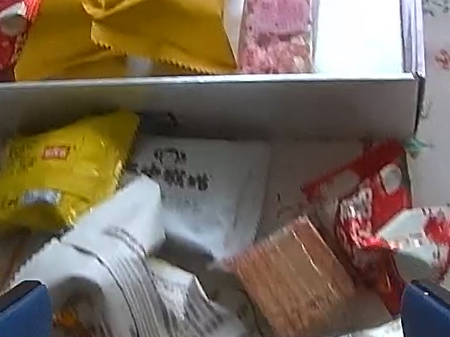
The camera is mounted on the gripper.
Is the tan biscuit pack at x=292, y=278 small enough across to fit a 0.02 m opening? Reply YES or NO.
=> NO
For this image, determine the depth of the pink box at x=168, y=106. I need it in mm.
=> Close to 266 mm.
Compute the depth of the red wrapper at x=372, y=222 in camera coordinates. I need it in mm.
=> 222 mm.
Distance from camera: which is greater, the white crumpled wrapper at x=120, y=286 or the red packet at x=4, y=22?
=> the red packet
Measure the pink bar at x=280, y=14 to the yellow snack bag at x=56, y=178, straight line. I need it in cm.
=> It's about 13.0 cm.
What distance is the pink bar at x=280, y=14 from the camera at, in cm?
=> Roughly 28.1 cm.
